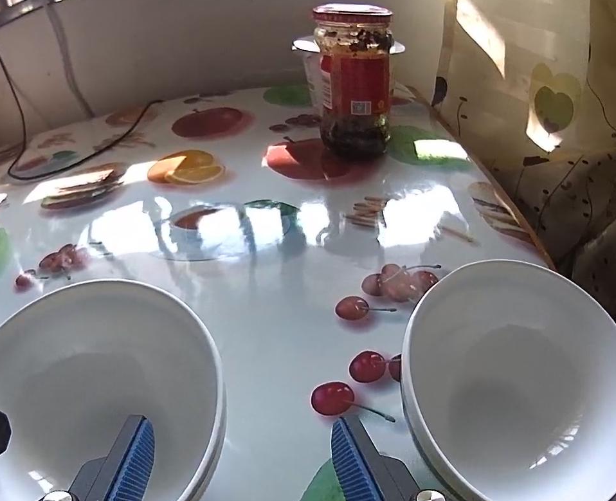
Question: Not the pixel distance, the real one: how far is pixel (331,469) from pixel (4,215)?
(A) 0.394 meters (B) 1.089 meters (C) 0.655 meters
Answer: A

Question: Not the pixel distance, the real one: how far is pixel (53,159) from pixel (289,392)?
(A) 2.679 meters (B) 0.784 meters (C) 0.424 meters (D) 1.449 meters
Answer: C

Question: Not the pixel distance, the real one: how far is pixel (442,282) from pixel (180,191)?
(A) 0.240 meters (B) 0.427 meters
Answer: A

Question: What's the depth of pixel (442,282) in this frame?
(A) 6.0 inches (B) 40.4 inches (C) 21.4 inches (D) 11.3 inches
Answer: A

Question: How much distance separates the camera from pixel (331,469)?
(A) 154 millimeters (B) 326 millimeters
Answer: A

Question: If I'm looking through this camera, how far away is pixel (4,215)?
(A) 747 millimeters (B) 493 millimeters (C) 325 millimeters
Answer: C

